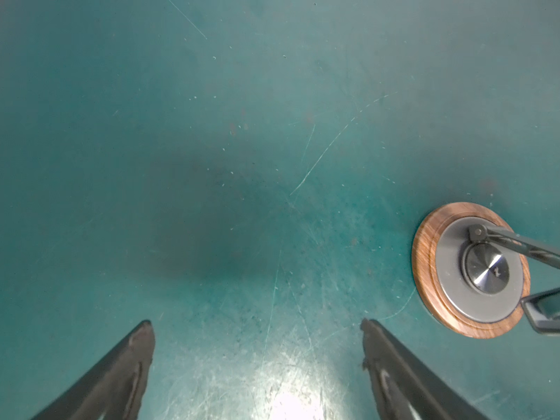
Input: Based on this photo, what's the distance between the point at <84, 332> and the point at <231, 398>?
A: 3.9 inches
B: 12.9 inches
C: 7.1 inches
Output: A: 3.9 inches
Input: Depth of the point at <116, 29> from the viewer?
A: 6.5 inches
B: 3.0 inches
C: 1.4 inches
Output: A: 6.5 inches
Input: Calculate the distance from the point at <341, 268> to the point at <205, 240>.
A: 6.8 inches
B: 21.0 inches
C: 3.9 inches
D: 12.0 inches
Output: C: 3.9 inches
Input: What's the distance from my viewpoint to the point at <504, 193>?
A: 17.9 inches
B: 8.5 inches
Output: B: 8.5 inches
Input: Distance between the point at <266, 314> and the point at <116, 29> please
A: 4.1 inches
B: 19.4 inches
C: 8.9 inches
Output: C: 8.9 inches
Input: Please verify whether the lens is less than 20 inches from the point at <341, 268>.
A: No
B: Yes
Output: B: Yes
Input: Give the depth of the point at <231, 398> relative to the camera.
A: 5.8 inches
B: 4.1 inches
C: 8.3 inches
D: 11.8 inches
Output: A: 5.8 inches
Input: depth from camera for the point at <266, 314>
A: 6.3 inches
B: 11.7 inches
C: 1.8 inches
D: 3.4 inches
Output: A: 6.3 inches
